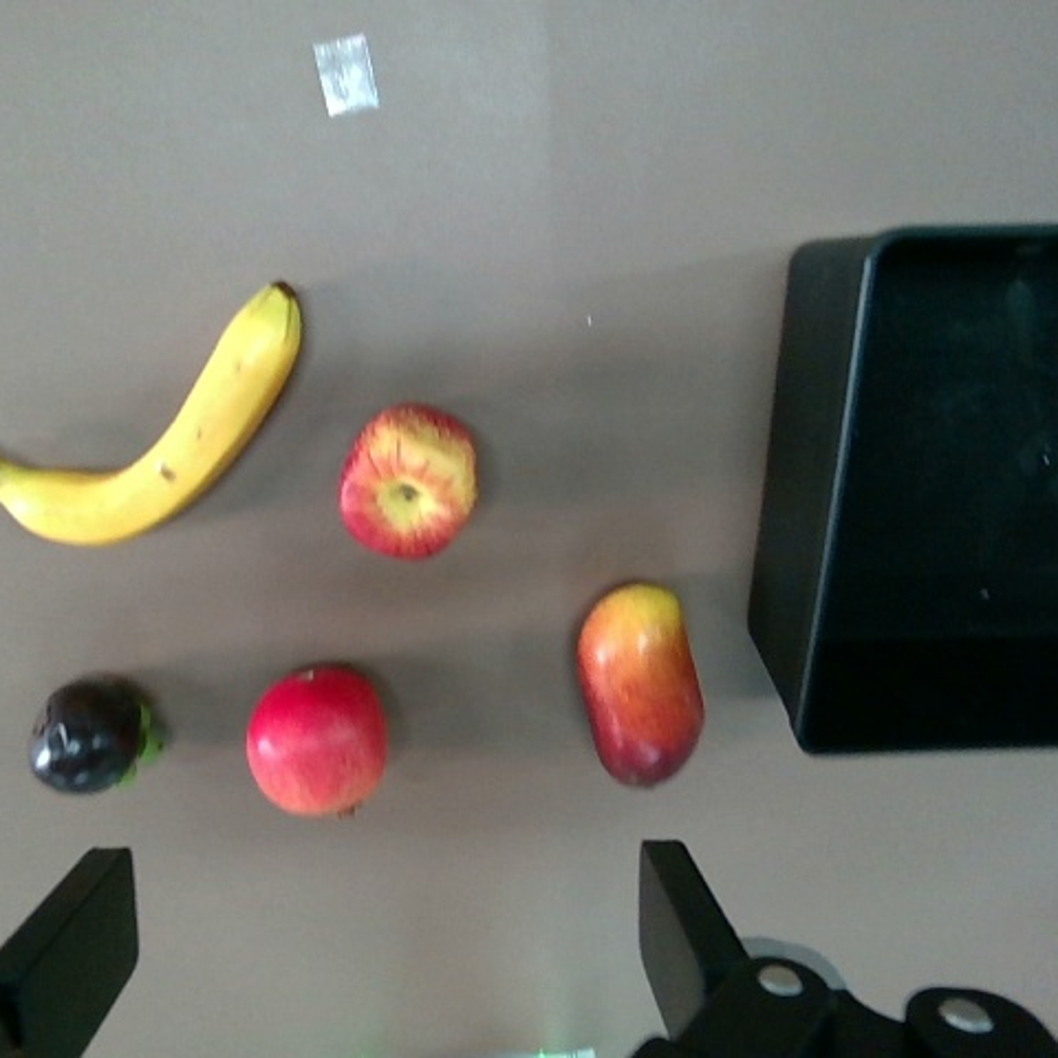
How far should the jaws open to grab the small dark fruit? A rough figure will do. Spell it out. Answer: eight centimetres
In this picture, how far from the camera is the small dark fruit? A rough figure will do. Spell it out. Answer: forty-seven centimetres
